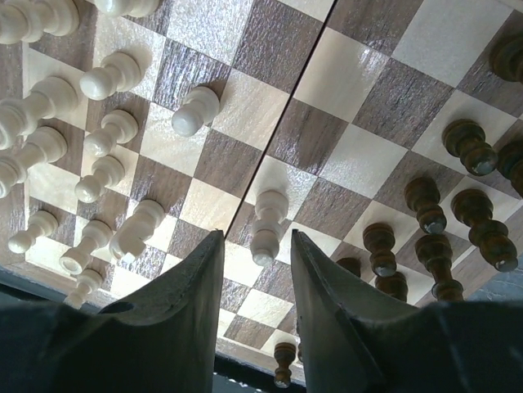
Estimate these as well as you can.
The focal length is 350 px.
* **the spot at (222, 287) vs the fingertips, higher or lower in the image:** lower
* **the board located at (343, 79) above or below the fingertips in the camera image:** above
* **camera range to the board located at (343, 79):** 5.7 inches
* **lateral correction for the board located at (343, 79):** right 1.4 inches
